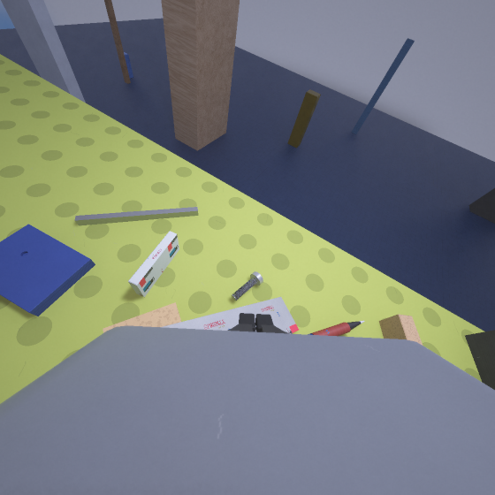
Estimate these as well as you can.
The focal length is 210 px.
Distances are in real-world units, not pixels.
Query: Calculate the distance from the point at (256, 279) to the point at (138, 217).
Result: 19.5 centimeters
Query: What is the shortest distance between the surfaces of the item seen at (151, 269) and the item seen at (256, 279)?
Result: 9.5 centimeters
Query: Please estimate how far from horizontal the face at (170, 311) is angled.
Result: 0 deg
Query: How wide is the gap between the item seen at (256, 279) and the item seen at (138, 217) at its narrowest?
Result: 13.2 centimeters
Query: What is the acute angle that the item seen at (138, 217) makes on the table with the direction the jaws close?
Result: 18 deg
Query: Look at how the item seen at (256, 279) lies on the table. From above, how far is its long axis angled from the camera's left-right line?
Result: 44 deg
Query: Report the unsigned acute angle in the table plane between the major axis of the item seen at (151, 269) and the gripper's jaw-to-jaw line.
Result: 71 deg
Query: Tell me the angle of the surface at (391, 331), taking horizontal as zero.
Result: 90 deg
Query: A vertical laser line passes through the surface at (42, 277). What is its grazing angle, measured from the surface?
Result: 90 deg
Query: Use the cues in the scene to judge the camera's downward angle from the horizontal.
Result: 55 deg
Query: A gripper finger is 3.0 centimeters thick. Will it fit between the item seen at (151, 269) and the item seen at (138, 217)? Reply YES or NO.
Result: YES
